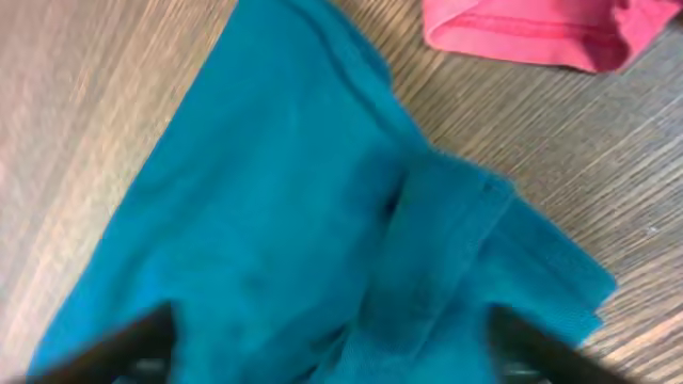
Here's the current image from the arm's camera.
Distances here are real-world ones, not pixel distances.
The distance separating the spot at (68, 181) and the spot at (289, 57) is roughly 189 millimeters.
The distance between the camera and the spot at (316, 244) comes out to 161 millimeters.
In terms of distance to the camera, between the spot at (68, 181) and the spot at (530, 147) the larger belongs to the spot at (68, 181).
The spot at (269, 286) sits 174 millimeters from the camera.
